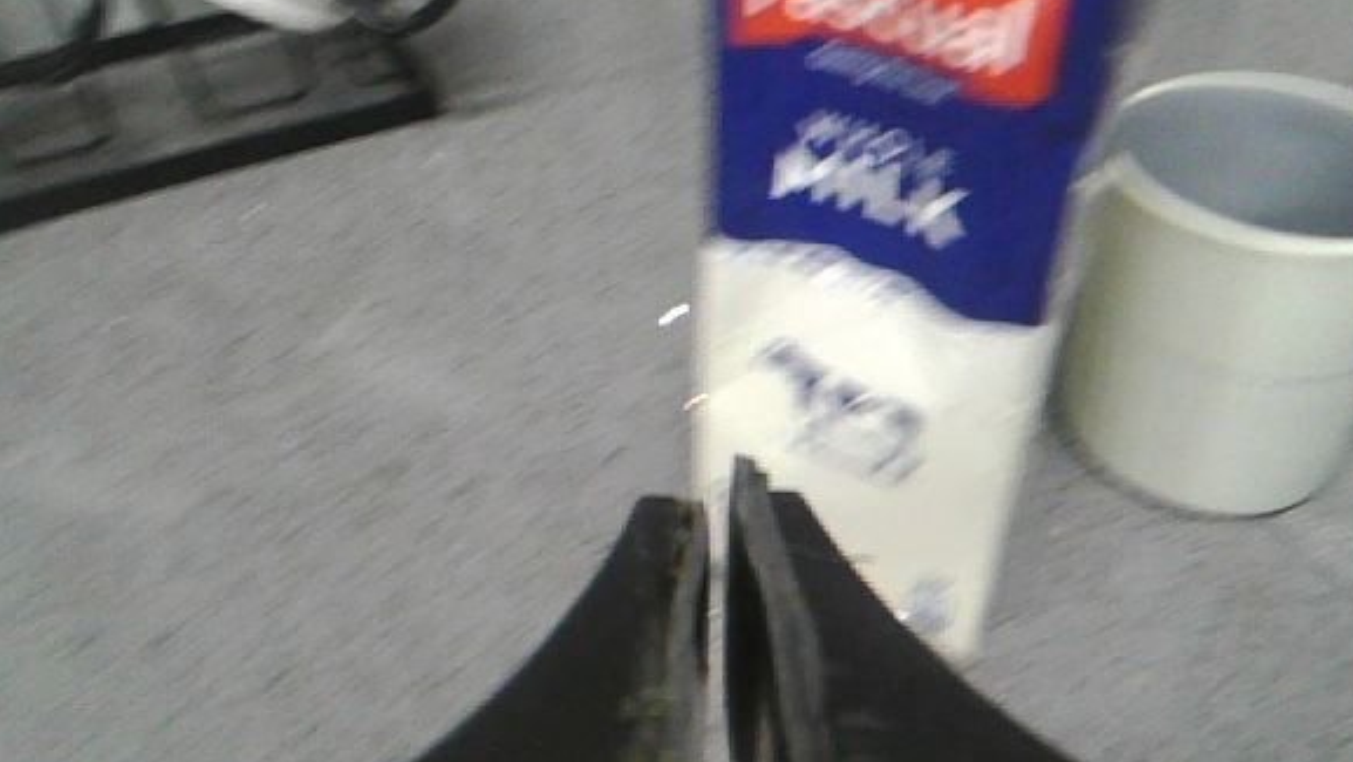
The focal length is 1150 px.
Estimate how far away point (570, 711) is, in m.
0.075
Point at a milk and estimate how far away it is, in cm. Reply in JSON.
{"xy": [910, 193], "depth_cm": 20.6}
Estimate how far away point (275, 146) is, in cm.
47.7
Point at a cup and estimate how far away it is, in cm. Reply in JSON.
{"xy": [1255, 317], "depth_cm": 26.9}
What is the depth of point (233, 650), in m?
0.293
